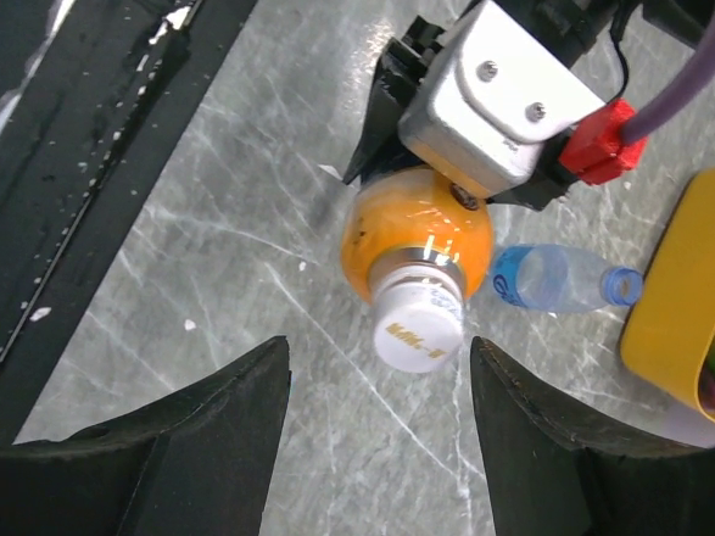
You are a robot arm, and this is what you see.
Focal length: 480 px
After a pan to centre the small round blue plastic cap at pixel <623, 286> that goes twice as far as needed, on which side of centre does the small round blue plastic cap at pixel <623, 286> end up, right or left?
A: right
B: left

B

Which of the small round blue plastic cap at pixel <623, 286> or the bottle at pixel <417, 236> could a straight wire from the camera reach only using the longer length?
A: the small round blue plastic cap
B: the bottle

A

To get the small round blue plastic cap at pixel <623, 286> sliding toward the bottle at pixel <417, 236>, which side of it do I hit, right or left, camera view?
A: right
B: left

A

For which would a laser rangefinder at the camera measure a shorter light flight time: the bottle at pixel <417, 236> or the small round blue plastic cap at pixel <623, 286>?
A: the bottle
B: the small round blue plastic cap

A

